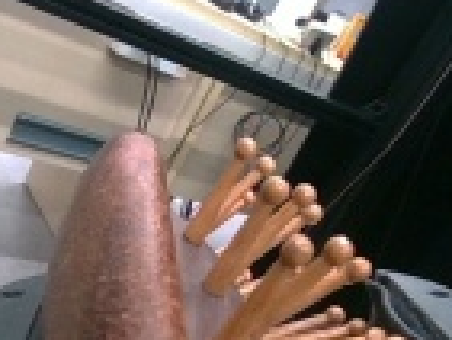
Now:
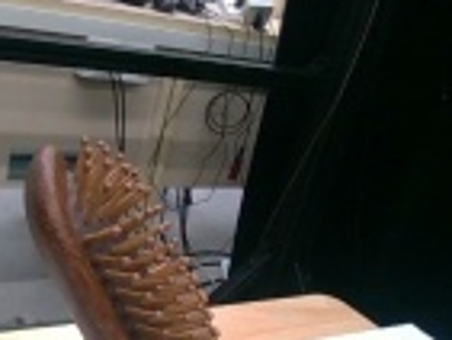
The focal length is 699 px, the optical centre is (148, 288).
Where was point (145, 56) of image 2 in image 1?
[197, 49]
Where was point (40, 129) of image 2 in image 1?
[55, 98]
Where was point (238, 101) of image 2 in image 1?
[273, 124]
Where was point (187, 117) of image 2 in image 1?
[215, 126]
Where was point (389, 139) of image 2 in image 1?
[424, 208]
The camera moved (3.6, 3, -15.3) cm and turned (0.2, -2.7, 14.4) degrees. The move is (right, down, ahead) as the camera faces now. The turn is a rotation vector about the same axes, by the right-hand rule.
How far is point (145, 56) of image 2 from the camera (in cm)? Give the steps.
Match in image 1: (197, 49)
Lens distortion: small
With the camera's turn undone = (197, 49) rotated by (-0.2, 2.7, -14.4) degrees = (169, 42)
Disparity in x = 169 - 145 = 24 px
Pixels from centre = 169 - 148 = 21 px
Depth = (focal length * move right - pixels from centre * move ahead) / disparity = (699 * 3.6 - 21 * (-15.3)) / 24 = (2516.4 - (-321.3)) / 24 = 2837.7 / 24 = 118.2 cm
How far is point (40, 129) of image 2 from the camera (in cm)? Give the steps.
Match in image 1: (55, 98)
Lens distortion: small
With the camera's turn undone = (55, 98) rotated by (-0.2, 2.7, -14.4) degrees = (44, 127)
Disparity in x = 44 - 40 = 4 px, too small to triangulate
Depth ≈ 153.7 cm
